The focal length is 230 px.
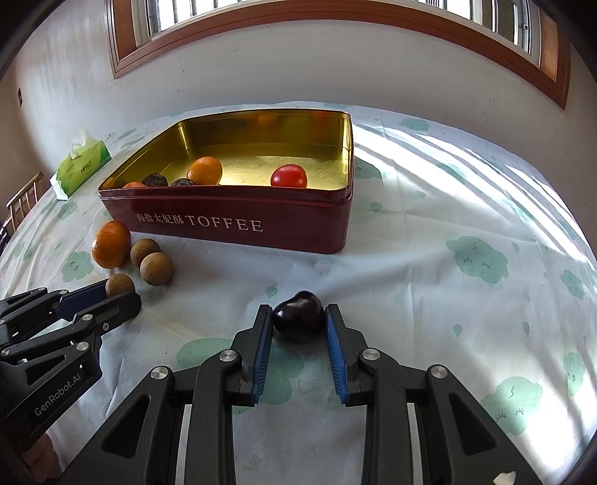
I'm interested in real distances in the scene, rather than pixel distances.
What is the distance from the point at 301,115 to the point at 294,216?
177mm

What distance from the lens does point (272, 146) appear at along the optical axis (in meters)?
0.272

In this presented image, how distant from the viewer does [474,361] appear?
99 millimetres

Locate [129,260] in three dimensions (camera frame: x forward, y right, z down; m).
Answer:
(0.161, -0.146, 0.007)

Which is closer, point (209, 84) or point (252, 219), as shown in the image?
point (252, 219)

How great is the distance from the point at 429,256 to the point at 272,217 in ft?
0.386

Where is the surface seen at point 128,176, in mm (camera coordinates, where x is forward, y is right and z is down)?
(196, -189, -86)

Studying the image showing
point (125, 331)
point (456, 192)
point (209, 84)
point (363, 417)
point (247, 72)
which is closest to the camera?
point (363, 417)

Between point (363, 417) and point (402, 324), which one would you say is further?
point (402, 324)

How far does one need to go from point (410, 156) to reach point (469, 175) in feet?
0.298

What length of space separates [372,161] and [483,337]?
214mm

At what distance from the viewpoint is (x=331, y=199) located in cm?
12.5

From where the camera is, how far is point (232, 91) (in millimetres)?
525

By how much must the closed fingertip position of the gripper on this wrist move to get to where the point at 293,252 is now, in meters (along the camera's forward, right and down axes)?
(0.031, -0.004, -0.037)

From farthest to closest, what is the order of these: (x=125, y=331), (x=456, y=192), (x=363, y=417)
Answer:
(x=456, y=192) > (x=125, y=331) > (x=363, y=417)

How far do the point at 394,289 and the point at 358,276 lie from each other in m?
0.026

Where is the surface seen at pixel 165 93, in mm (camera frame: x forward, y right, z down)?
(543, -447, -541)

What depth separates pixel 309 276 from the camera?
0.481 feet

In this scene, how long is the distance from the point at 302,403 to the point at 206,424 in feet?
0.216

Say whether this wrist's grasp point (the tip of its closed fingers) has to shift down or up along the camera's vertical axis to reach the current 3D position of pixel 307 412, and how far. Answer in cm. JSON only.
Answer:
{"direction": "down", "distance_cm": 4.3}

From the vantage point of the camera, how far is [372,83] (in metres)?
0.431

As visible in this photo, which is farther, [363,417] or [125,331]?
[125,331]

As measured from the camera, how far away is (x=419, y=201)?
194mm

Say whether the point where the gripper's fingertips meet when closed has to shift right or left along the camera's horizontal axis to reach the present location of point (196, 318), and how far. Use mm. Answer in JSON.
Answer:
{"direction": "left", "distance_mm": 64}

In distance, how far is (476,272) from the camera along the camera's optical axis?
14.0cm

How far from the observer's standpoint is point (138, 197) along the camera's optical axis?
0.147 meters

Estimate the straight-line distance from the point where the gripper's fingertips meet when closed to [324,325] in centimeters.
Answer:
1.8
